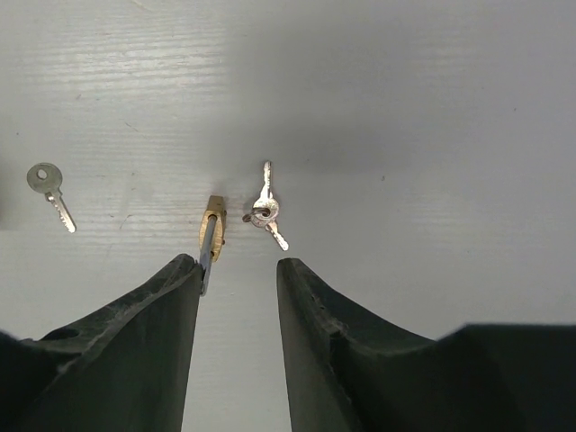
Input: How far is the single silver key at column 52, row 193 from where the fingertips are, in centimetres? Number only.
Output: 13.7
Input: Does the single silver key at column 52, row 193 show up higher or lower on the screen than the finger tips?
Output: higher
